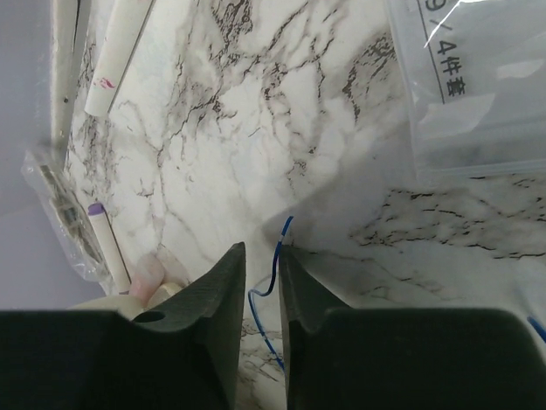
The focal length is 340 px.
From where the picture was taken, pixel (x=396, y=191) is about 10 cm away.
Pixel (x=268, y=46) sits 11 cm from the camera.
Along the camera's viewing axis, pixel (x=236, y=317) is 11 cm out.
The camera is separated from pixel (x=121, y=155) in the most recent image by 23 cm.
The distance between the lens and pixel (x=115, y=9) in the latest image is 15 cm.
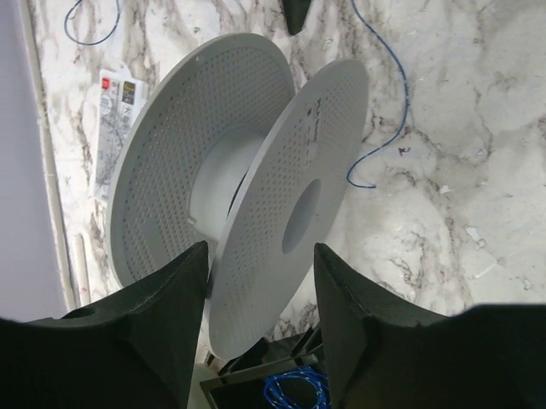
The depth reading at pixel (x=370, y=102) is 29 cm.
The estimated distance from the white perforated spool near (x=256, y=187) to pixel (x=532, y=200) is 23 cm.
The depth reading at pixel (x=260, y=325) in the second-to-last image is 20 cm.
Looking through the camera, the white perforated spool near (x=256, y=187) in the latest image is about 14 cm away.
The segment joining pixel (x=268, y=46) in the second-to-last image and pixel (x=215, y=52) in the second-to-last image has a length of 3 cm.
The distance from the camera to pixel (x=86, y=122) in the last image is 45 cm.
